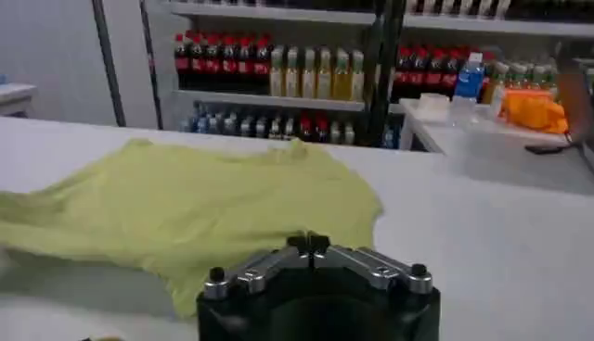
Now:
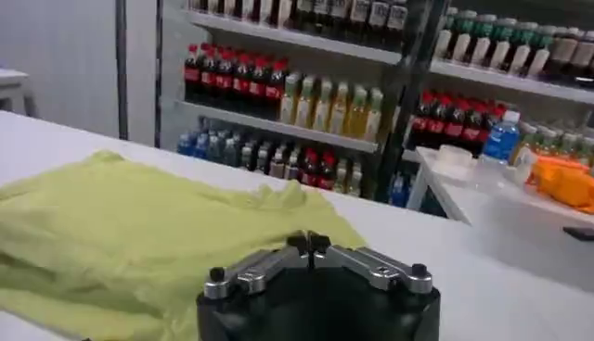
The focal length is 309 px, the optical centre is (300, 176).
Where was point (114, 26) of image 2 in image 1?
[95, 26]
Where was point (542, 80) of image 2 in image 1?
[510, 18]
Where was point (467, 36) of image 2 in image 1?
out of view
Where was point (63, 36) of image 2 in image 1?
[47, 44]
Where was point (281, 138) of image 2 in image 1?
[275, 110]
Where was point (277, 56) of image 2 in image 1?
[260, 33]
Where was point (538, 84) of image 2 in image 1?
[508, 23]
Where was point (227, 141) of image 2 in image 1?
[226, 121]
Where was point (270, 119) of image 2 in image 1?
[262, 95]
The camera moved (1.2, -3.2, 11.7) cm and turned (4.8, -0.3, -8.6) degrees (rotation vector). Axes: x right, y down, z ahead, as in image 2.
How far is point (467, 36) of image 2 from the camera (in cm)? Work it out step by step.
Same point in image 1: out of view, so can't triangulate
Depth by eye ~ 112.8 cm
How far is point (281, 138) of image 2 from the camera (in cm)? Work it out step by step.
Same point in image 1: (275, 110)
Lens distortion: small
Corrected for the turn = (275, 110) rotated by (-4.8, 0.3, 8.6) degrees = (285, 134)
Shift in x = 285 - 281 = 4 px, too small to triangulate
Depth by eye ~ 151.5 cm
